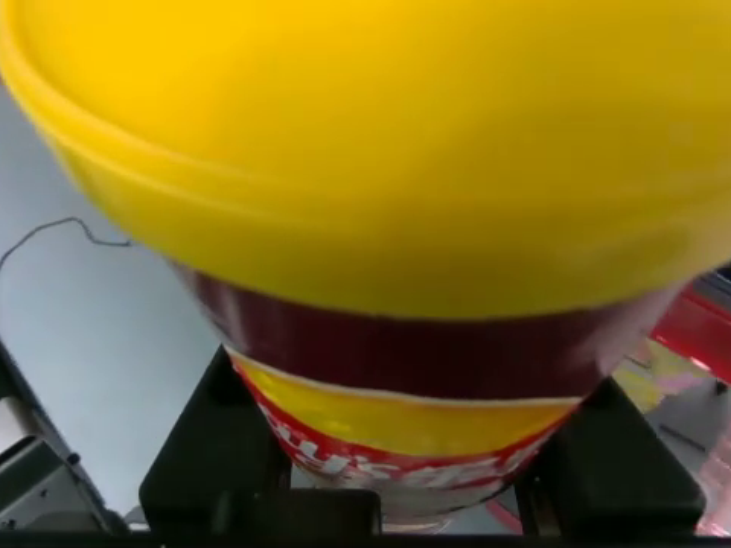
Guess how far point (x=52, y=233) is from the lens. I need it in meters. 1.57 m.
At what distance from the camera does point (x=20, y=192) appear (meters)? 1.66 m.
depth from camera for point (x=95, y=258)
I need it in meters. 1.50 m.
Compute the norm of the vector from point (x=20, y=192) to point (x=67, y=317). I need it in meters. 0.58 m.
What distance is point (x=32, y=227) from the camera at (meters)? 1.57 m.
